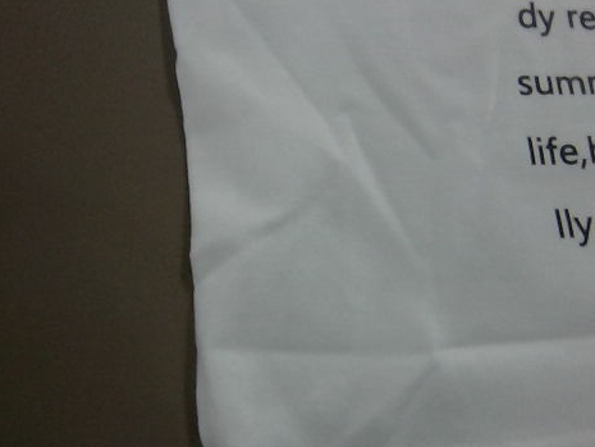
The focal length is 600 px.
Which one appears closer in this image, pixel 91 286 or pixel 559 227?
pixel 91 286

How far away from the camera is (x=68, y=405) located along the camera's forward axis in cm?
14.7

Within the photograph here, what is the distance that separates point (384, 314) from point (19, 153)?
10.8 centimetres

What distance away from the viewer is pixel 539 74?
18.8 centimetres

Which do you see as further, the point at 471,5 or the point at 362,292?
the point at 471,5

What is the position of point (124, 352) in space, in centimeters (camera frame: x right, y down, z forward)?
(-4.5, 3.3, 15.2)

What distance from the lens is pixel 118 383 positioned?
0.492 feet

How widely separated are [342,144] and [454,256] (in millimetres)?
45

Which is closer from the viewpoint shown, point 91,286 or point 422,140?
point 91,286

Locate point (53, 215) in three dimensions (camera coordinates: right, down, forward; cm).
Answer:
(-6.5, -0.2, 15.5)

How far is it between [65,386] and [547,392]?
0.420ft

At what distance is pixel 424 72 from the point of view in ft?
0.593

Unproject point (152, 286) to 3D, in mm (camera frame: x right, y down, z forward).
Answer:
(-38, 17, 156)

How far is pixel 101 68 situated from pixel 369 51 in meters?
0.078

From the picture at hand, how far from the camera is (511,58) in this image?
0.187m

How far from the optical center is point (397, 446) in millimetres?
157

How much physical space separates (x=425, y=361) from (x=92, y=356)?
8.8cm

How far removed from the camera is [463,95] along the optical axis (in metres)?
0.181

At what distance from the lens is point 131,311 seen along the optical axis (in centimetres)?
15.4

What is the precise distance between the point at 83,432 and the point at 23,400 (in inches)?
0.67

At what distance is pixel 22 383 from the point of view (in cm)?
14.6
